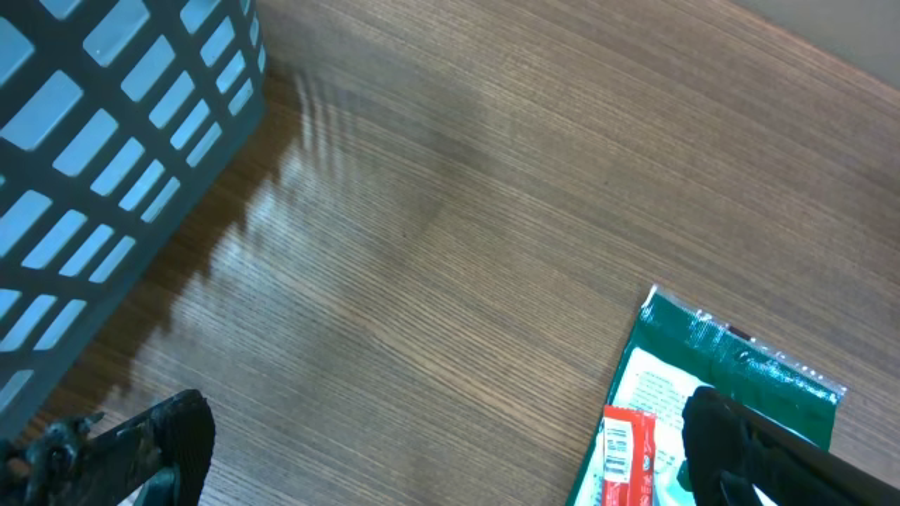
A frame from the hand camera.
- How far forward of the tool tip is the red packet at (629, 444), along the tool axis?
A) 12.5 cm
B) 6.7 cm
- A
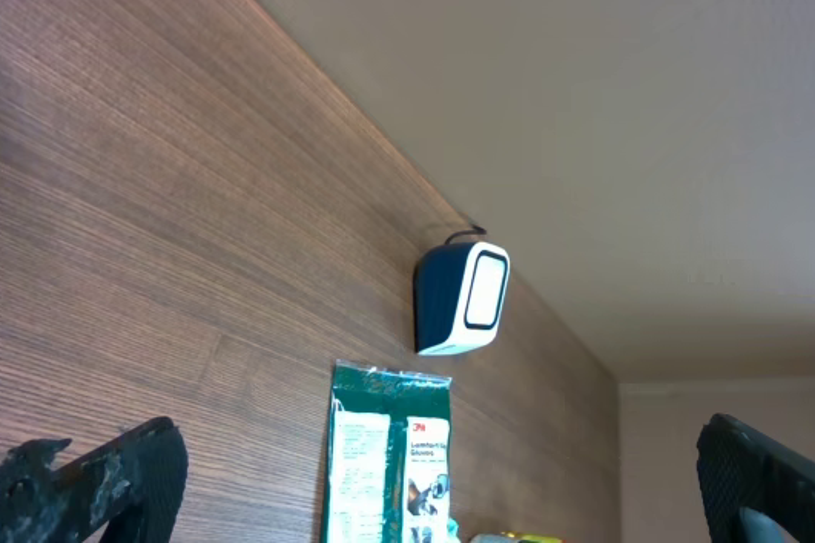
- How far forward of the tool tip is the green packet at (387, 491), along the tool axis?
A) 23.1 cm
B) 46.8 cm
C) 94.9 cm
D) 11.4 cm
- A
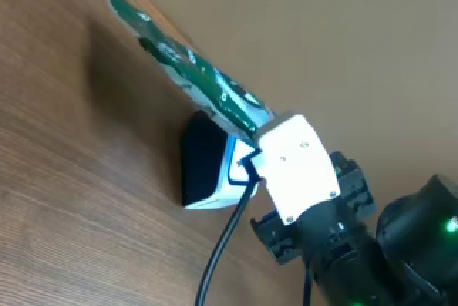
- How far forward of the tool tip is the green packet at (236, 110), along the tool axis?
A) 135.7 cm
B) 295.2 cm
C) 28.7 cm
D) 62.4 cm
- C
